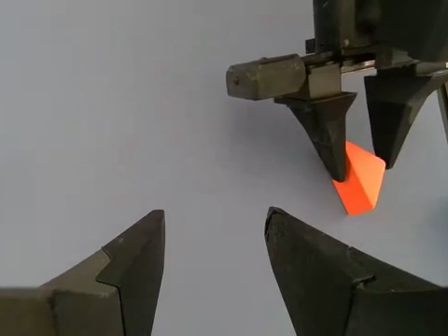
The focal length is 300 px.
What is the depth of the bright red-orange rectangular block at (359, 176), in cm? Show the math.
True size ~ 4.9 cm
Edge pixels: (347, 213), (368, 152)
Apparent size = sqrt((368 - 347)**2 + (213 - 152)**2) = 65 px
Distance = focal length * true size / apparent size = 300 * 4.9 / 65 = 22.6 cm
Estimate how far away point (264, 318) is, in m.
0.207
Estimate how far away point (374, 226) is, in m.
0.238
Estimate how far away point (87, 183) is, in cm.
22.4
